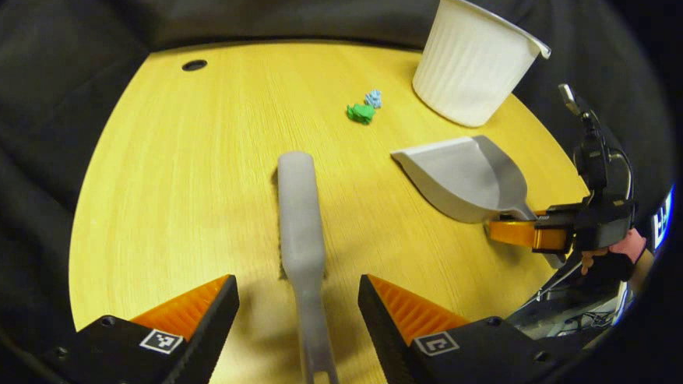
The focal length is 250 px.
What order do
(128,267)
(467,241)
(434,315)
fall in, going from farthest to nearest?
(467,241)
(128,267)
(434,315)

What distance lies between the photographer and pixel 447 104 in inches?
15.87

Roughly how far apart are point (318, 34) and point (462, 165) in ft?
1.568

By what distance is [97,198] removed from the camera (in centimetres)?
18.2

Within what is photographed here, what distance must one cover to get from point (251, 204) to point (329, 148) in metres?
0.128

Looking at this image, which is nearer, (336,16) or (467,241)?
(467,241)

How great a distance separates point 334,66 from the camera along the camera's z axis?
446 mm

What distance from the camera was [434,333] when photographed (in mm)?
87

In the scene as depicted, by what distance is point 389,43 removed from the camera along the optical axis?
0.577 metres

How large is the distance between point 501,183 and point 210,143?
0.408 meters

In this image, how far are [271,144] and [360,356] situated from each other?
0.277 m

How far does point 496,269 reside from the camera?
25.5 cm

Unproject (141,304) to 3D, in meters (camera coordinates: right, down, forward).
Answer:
(-0.171, 0.121, 0.147)

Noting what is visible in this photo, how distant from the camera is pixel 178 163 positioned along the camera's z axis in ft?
0.789

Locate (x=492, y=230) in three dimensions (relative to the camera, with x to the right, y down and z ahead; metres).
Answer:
(0.191, 0.057, 0.269)

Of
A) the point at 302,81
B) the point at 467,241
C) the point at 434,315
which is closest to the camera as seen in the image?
the point at 434,315

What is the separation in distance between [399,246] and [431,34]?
0.405m

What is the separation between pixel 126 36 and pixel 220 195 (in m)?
0.509

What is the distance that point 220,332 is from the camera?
0.099 m

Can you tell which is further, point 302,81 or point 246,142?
point 302,81

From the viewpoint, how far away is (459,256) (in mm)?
256

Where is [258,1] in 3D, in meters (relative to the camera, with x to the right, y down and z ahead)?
(-0.154, -0.452, 0.354)

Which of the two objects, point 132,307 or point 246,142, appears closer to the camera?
point 132,307
